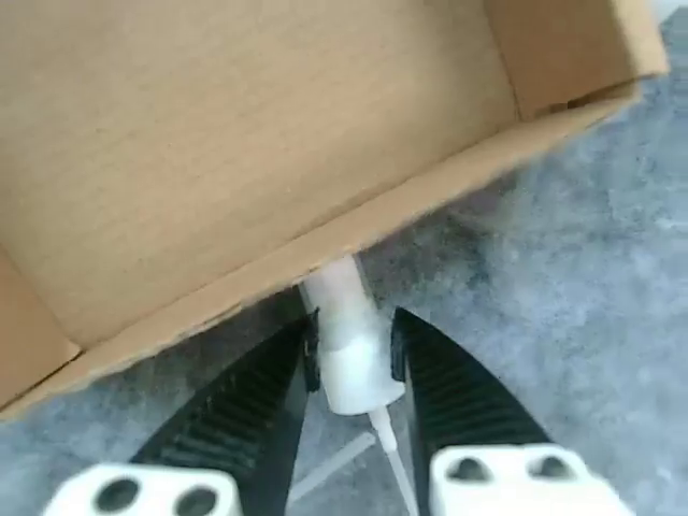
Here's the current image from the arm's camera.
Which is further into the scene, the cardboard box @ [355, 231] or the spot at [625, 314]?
The spot at [625, 314]
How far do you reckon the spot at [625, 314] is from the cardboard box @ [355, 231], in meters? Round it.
0.09 m
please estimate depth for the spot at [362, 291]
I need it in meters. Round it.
0.13 m
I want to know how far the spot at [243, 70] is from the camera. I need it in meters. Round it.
0.12 m
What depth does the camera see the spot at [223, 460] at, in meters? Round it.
0.08 m
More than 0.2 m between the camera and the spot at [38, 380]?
No
